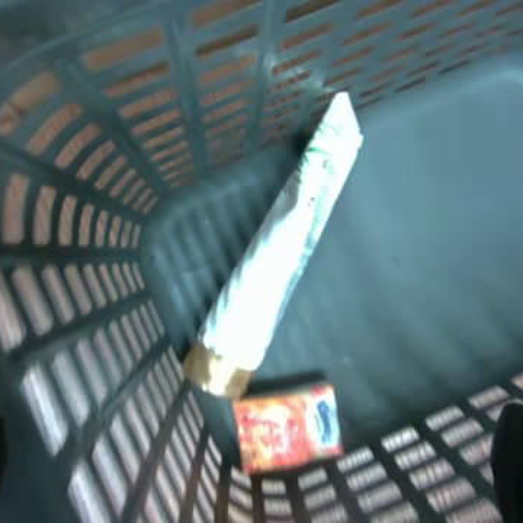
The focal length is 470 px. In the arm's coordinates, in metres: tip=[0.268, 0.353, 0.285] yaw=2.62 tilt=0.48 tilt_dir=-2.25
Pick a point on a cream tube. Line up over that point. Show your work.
Cream tube: pixel (244, 317)
Going straight down, the gripper lands at: (211, 317)
Error right in the image ≈ 0.021 m
Error up in the image ≈ 0.001 m
Image right, in the arm's axes = (cos(yaw), sin(yaw)) = (cos(2.62), sin(2.62)) = (-0.867, 0.498)
Image up, in the arm's axes = (-sin(yaw), cos(yaw)) = (-0.498, -0.867)
Move = error right × image right + error up × image up = 0.021 × (-0.867, 0.498) + 0.001 × (-0.498, -0.867) = (-0.019, 0.010) m
Target = tip + move = (0.268, 0.353) + (-0.019, 0.010) = (0.249, 0.363) m
Distance to move = √((-0.019)² + 0.010²) = 0.021 m
Lined up before the move (within 0.02 m)? 0.021 ≥ 0.02, so no
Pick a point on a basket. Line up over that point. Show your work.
Basket: pixel (70, 164)
Going straight down, the gripper lands at: (211, 317)
Error right in the image ≈ -0.063 m
Error up in the image ≈ 0.076 m
Image right, in the arm's axes = (cos(yaw), sin(yaw)) = (cos(2.62), sin(2.62)) = (-0.867, 0.498)
Image up, in the arm's axes = (-sin(yaw), cos(yaw)) = (-0.498, -0.867)
Move = error right × image right + error up × image up = -0.063 × (-0.867, 0.498) + 0.076 × (-0.498, -0.867) = (0.017, -0.097) m
Target = tip + move = (0.268, 0.353) + (0.017, -0.097) = (0.285, 0.256) m
Distance to move = √(0.017² + (-0.097)²) = 0.098 m
Lined up before the move (within 0.02 m)? 0.098 ≥ 0.02, so no
